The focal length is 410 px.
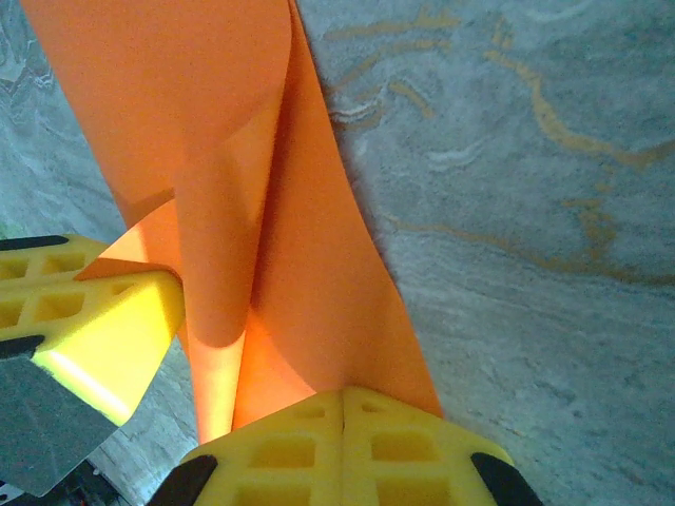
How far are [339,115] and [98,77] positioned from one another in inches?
3.48

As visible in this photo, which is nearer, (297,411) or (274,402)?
(297,411)

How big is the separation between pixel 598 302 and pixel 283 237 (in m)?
0.06

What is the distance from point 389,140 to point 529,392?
4.6cm

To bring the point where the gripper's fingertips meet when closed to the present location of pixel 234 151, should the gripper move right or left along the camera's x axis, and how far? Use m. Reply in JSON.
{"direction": "left", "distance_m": 0.022}

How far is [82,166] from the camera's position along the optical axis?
14.8cm

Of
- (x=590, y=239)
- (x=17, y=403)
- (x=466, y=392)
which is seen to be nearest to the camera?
(x=590, y=239)

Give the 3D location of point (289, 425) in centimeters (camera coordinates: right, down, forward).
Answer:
(-0.9, 3.1, 7.4)

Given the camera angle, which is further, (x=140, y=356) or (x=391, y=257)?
(x=140, y=356)

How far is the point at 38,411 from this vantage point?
9.8 cm

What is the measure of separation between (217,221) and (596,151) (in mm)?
68

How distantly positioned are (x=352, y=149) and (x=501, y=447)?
0.06 metres

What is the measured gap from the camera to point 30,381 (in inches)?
3.65

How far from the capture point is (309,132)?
0.07 meters

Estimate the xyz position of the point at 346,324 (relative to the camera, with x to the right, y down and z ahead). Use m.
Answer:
(0.002, 0.014, 0.084)

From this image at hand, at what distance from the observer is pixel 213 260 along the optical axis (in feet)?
0.30

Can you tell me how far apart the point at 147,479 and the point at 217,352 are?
18.9 centimetres

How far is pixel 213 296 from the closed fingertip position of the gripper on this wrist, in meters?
0.04

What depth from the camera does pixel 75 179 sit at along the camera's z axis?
0.16 m

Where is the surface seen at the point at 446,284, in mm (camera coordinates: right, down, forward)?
(18, 5, 68)

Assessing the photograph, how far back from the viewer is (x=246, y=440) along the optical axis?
2.73 inches

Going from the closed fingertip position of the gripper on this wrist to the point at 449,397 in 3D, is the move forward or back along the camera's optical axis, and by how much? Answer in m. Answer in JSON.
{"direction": "back", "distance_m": 0.018}

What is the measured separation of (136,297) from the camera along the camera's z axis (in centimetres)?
10.9

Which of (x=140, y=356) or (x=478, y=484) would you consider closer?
(x=478, y=484)

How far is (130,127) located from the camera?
11.6cm

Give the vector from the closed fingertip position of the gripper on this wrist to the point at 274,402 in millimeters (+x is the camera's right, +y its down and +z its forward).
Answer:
(-19, 5, 19)

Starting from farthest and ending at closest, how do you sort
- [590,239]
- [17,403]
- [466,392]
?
1. [17,403]
2. [466,392]
3. [590,239]
